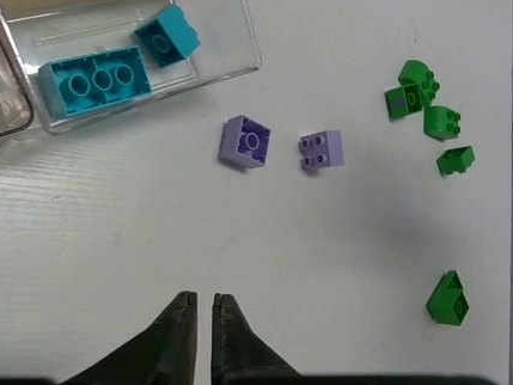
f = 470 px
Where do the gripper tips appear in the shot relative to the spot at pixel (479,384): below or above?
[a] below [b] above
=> b
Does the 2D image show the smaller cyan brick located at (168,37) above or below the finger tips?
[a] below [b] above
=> b
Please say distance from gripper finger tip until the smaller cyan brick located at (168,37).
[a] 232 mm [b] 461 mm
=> a
